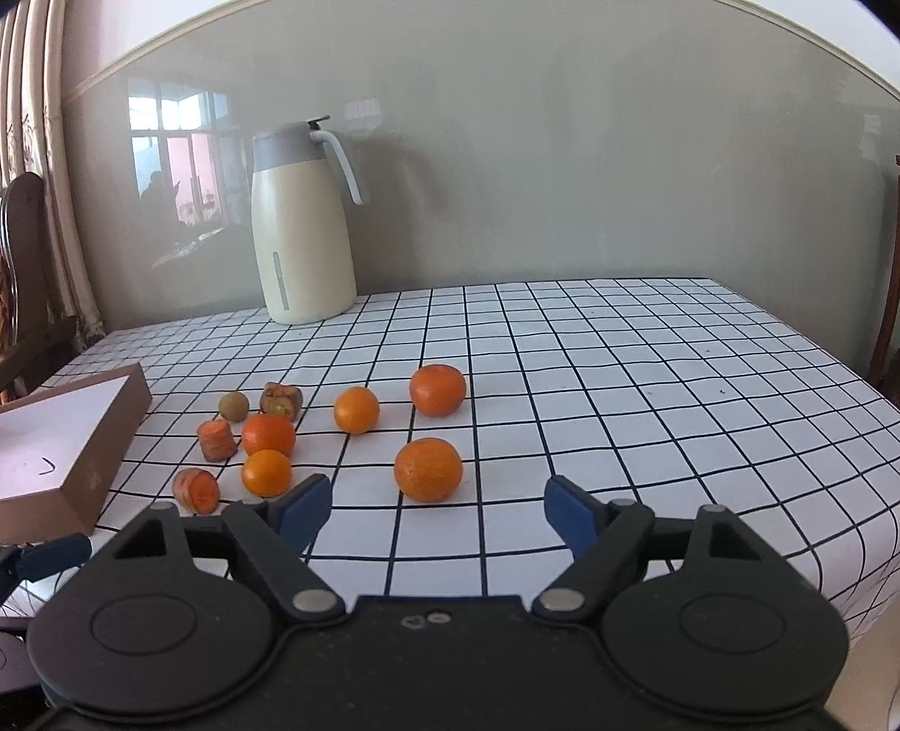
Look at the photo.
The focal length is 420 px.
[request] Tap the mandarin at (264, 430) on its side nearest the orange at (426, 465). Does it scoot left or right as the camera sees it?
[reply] left
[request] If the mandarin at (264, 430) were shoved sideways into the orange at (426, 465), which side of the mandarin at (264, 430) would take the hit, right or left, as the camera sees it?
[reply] right
